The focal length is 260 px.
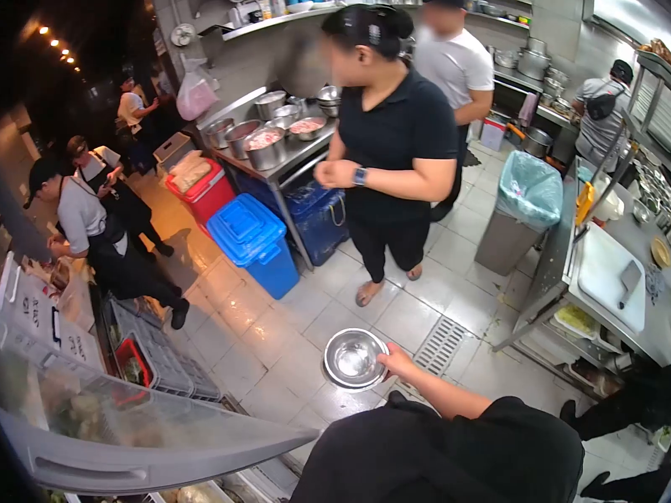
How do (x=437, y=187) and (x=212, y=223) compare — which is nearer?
(x=437, y=187)

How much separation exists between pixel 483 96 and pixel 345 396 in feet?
5.545

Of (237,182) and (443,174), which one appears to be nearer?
(443,174)

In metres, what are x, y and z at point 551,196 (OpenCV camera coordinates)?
(1.226, -0.328, 1.067)

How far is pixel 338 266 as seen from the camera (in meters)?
1.785

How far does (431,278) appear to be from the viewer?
1.685 meters

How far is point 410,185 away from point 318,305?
1.159 m

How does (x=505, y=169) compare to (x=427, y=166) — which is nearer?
(x=427, y=166)

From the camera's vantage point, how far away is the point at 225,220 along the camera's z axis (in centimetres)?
129.4

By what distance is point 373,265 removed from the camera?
1421 millimetres

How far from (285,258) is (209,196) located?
0.660m

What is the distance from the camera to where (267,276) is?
4.918ft

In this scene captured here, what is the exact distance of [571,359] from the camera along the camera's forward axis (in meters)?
0.802

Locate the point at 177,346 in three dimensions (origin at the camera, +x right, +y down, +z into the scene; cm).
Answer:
(-119.2, 68.8, 155.6)

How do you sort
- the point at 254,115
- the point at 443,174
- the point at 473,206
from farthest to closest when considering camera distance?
the point at 473,206 → the point at 254,115 → the point at 443,174

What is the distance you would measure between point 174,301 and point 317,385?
1.337m

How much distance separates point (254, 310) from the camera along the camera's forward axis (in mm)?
1697

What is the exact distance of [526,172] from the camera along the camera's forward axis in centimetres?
122.8

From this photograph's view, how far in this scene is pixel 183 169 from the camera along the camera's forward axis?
4.553 feet

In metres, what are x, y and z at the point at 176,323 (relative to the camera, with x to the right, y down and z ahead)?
(-1.238, 0.541, 1.652)

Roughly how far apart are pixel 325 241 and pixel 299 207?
0.366m

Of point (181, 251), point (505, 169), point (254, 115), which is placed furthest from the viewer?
point (181, 251)

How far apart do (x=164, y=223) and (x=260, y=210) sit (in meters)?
1.853
